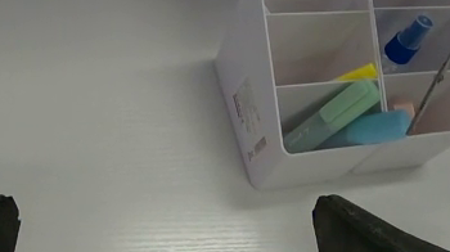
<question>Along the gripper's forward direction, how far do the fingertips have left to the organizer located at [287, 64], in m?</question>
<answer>0.252</answer>
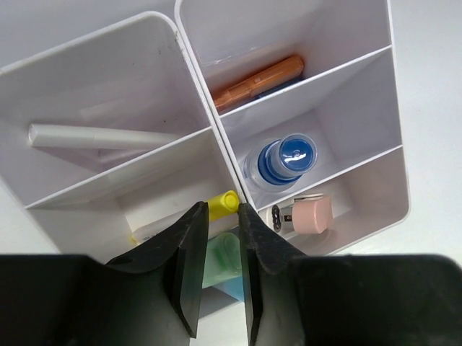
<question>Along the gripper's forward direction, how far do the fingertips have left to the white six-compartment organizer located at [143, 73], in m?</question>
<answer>0.055</answer>
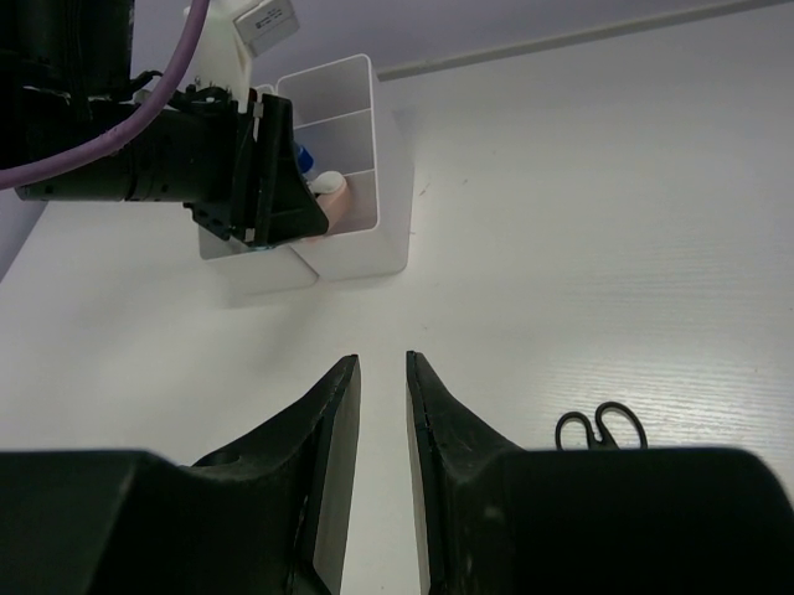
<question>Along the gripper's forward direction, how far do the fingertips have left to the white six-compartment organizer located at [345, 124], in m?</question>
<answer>0.320</answer>
